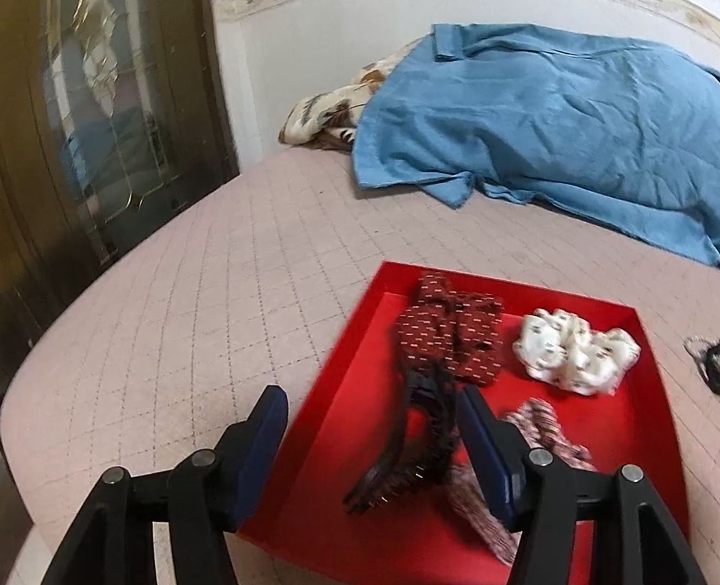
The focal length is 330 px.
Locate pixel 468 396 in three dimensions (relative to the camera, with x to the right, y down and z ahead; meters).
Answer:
(0.036, 0.034, 0.102)

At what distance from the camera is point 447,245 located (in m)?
0.366

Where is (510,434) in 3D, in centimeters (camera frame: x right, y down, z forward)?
(4.2, 4.0, 8.0)

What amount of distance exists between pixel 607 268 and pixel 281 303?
37.3cm

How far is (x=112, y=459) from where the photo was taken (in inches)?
6.71

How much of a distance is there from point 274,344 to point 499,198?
412mm

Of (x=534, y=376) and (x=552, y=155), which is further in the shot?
(x=552, y=155)

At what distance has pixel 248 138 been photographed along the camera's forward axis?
101.3cm

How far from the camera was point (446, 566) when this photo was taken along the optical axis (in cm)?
11.8

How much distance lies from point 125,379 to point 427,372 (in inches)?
10.02

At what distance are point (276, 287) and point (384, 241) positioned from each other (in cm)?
13.6

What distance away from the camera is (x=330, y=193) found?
50.5 centimetres

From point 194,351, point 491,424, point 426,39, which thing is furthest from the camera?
point 426,39

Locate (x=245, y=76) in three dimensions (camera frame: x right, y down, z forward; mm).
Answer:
(-391, -727, 893)

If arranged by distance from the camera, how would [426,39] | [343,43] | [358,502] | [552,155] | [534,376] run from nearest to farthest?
[358,502] → [534,376] → [552,155] → [426,39] → [343,43]

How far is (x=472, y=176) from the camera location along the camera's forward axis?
0.484 metres

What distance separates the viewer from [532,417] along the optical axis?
157 mm

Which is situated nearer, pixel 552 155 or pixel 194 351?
pixel 194 351

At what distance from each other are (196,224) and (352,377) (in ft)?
1.344

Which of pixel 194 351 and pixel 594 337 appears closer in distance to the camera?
pixel 594 337

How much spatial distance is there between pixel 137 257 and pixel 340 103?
19.35 inches

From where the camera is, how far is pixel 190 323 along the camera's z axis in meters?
0.288

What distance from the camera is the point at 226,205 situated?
20.79 inches
